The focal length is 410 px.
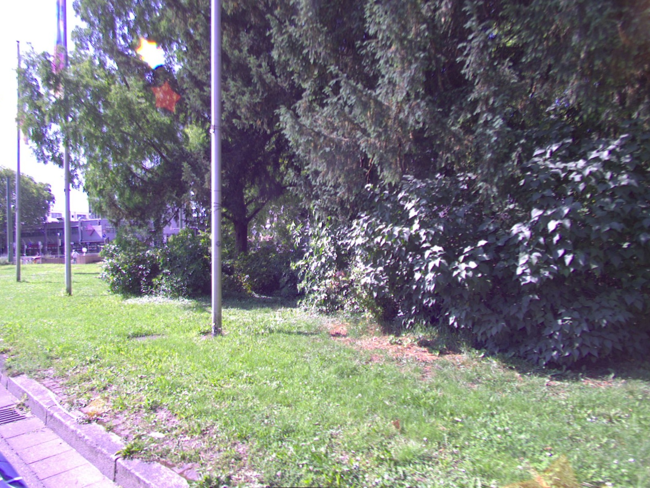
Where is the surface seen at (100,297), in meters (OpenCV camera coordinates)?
(-6.53, 1.50, 11.40)

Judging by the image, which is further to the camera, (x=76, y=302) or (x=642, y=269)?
(x=76, y=302)

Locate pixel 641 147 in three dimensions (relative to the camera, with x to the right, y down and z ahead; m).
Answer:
(2.79, -0.84, 3.75)

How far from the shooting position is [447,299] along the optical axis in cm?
468

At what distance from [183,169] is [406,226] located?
723cm

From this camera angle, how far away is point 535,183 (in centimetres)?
420

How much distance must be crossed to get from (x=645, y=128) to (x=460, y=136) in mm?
1626

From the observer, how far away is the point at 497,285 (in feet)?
13.6

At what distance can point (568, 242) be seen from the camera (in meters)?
3.75

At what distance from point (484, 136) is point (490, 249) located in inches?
42.6

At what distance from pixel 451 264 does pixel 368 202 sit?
1.71 m

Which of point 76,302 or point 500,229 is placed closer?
point 500,229

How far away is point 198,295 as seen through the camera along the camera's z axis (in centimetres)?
1041

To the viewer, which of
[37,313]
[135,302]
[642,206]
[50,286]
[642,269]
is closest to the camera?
[642,206]

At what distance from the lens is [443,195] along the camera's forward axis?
4566 mm

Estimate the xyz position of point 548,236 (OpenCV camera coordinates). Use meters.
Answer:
(2.01, -0.07, 3.79)

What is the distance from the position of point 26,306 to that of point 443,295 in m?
9.92

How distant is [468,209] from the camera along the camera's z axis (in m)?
4.30

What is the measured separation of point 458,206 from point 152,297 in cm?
889

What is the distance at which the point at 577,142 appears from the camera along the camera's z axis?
4.05m

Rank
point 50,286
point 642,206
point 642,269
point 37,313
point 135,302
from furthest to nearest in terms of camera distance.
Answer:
1. point 50,286
2. point 135,302
3. point 37,313
4. point 642,269
5. point 642,206

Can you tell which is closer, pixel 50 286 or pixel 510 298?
pixel 510 298

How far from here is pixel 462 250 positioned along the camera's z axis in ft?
14.5
